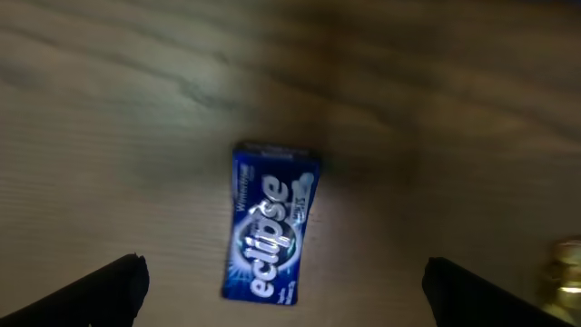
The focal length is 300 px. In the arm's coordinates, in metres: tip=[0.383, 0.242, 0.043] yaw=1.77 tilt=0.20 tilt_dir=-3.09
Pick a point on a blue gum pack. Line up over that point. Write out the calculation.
Blue gum pack: at (270, 222)
Going straight down, the gripper lands at: (288, 217)
Gap right in the image ≈ -0.008 m
Gap up in the image ≈ -0.003 m
Image right, in the arm's axes = (cos(yaw), sin(yaw)) = (cos(1.77), sin(1.77)) = (-0.198, 0.980)
Image up, in the arm's axes = (-sin(yaw), cos(yaw)) = (-0.980, -0.198)
Move = gap right × image right + gap up × image up = -0.008 × (-0.198, 0.980) + (-0.003) × (-0.980, -0.198) = (0.005, -0.007) m
New position = tip + move = (0.383, 0.242) + (0.005, -0.007) = (0.388, 0.235) m
Distance to move = √(0.005² + (-0.007)²) = 0.009 m
Lined up before moving (within 0.02 m)? 0.009 < 0.02, so yes
